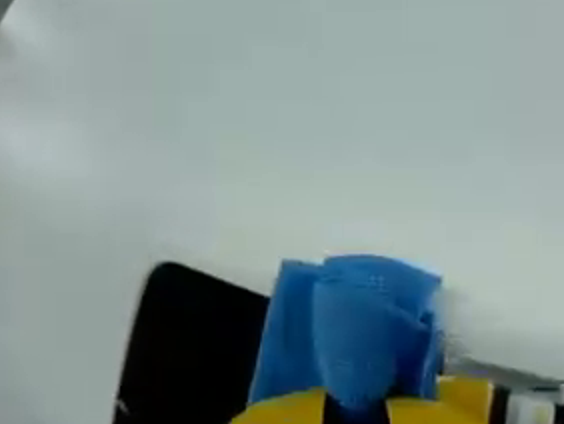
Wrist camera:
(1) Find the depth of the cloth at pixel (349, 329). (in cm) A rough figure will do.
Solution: 11 cm
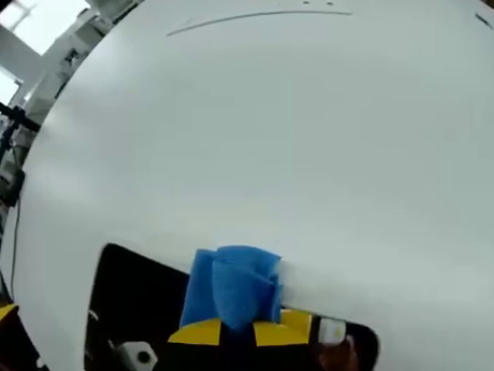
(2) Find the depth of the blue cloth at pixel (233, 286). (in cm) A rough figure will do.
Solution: 11 cm
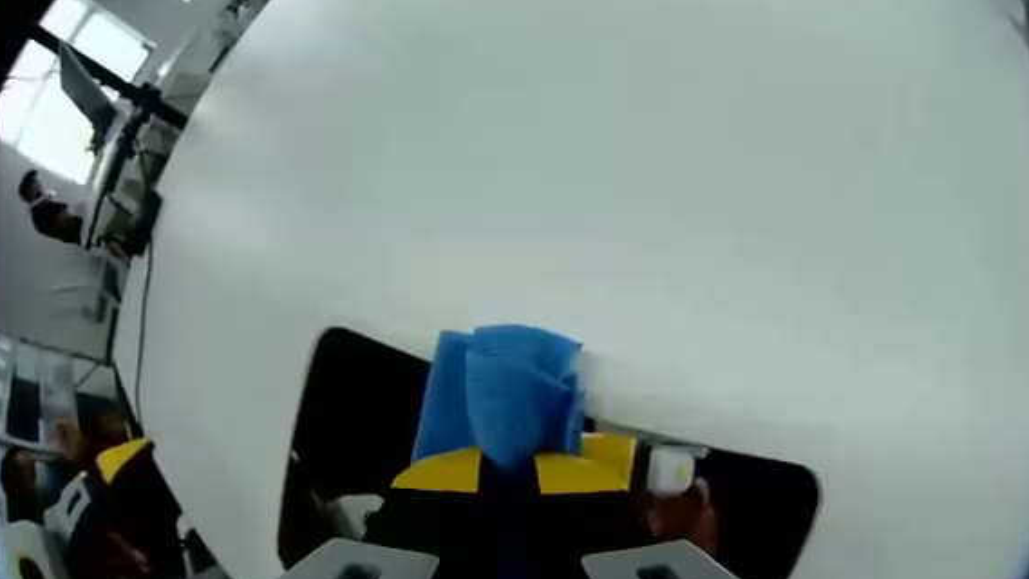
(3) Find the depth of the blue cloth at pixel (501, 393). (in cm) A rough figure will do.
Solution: 11 cm
